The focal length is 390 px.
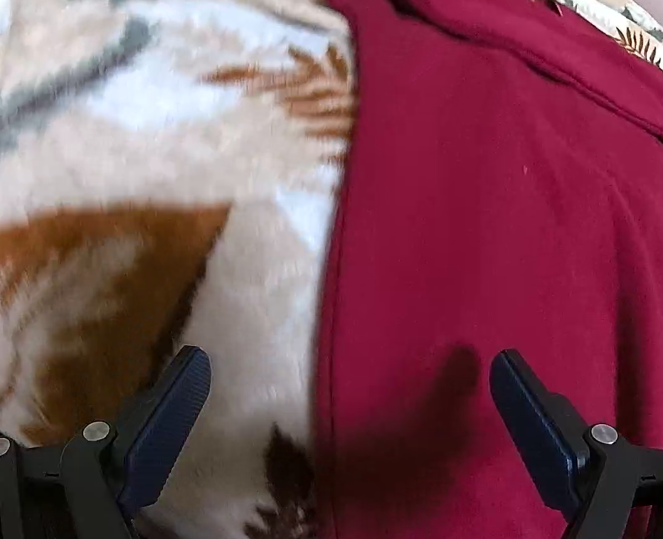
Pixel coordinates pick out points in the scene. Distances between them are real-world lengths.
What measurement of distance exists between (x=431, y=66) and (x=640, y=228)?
155mm

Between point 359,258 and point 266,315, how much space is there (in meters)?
0.038

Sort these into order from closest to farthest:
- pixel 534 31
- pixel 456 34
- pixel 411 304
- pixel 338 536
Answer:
1. pixel 338 536
2. pixel 411 304
3. pixel 456 34
4. pixel 534 31

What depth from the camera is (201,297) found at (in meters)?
0.126

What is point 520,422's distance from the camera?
0.090 m

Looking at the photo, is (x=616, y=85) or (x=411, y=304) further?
(x=616, y=85)

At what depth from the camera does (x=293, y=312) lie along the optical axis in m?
0.131

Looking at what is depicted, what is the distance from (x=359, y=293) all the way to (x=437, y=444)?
5.8 cm

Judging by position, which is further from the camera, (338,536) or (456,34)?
(456,34)

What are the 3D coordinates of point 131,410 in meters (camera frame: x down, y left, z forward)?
(0.033, 0.047, 0.078)

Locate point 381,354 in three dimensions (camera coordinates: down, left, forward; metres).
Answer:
(0.028, -0.016, 0.125)

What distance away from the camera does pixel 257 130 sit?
0.156 metres

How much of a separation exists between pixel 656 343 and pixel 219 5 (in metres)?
0.298

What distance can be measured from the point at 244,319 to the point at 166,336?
2.7cm

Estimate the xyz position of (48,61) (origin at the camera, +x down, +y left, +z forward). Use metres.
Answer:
(-0.112, 0.160, 0.149)

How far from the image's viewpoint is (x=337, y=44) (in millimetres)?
192

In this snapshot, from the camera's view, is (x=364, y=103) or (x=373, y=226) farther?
(x=364, y=103)

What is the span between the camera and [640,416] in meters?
0.123

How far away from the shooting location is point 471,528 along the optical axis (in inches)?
4.28

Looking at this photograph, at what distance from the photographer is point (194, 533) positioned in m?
0.099

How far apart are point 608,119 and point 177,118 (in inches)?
11.37

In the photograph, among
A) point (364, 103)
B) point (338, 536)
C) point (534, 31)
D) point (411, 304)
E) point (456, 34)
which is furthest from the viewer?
point (534, 31)

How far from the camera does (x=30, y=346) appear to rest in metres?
0.105
